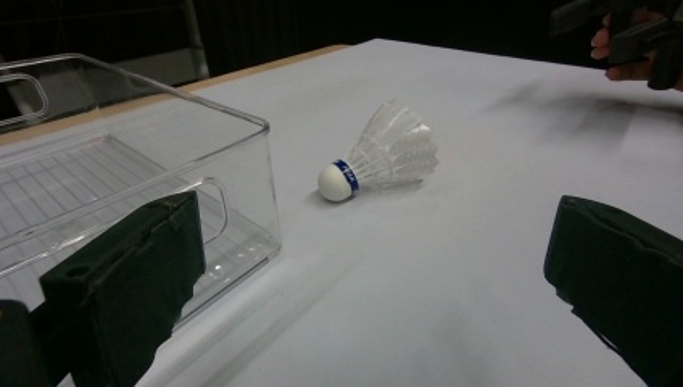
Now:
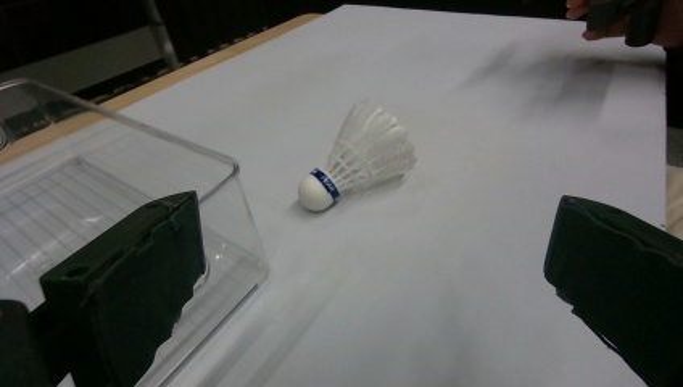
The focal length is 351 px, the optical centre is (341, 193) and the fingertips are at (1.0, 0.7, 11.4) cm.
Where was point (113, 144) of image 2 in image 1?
[147, 126]
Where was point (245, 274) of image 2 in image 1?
[257, 248]
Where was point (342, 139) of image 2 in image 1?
[367, 134]
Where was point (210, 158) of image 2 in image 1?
[242, 120]
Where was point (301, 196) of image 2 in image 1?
[320, 186]
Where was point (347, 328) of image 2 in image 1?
[353, 308]
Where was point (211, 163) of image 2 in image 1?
[243, 125]
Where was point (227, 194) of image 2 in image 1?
[253, 150]
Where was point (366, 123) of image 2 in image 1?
[392, 120]
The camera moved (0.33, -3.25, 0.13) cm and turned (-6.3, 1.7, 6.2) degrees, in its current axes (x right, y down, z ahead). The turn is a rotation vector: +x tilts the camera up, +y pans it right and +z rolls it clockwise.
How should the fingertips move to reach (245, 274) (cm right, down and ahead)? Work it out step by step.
In image 1: (257, 248)
Lens distortion: small
Corrected for the turn = (257, 248) rotated by (6.3, -1.7, -6.2) degrees = (251, 219)
Disparity in y = 219 - 274 = -55 px
Pixels from centre = 219 - 193 = 26 px
Depth = (focal length * move down - pixels from centre * move ahead) / disparity = (351 * (-3.25) - 26 * 0.13) / (-55) = (-1140.75 - 3.38) / (-55) = -1144.13 / (-55) = 20.8 cm
Right of the camera = (x - centre x) * depth / focal length = (245 - 341) * 20.8 / 351 = -5.7 cm
Down from the camera = (y - centre y) * depth / focal length = (274 - 193) * 20.8 / 351 = 4.8 cm
From the fingertips = (right, down, depth) - fingertips = (-5.7, 4.8, 20.8) - (1.0, 0.7, 11.4) = (-6.7, 4.1, 9.4) cm
Between the fingers? no
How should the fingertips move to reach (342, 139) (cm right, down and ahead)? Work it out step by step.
In image 1: (367, 134)
Lens distortion: small
Corrected for the turn = (367, 134) rotated by (6.3, -1.7, -6.2) degrees = (348, 92)
Disparity in y = 92 - 139 = -47 px
Pixels from centre = 92 - 193 = -101 px
Depth = (focal length * move down - pixels from centre * move ahead) / disparity = (351 * (-3.25) - (-101) * 0.13) / (-47) = (-1140.75 - (-13.13)) / (-47) = -1127.62 / (-47) = 24.0 cm
Right of the camera = (x - centre x) * depth / focal length = (342 - 341) * 24.0 / 351 = 0.1 cm
Down from the camera = (y - centre y) * depth / focal length = (139 - 193) * 24.0 / 351 = -3.7 cm
From the fingertips = (right, down, depth) - fingertips = (0.1, -3.7, 24.0) - (1.0, 0.7, 11.4) = (-0.9, -4.4, 12.6) cm
Between the fingers? no
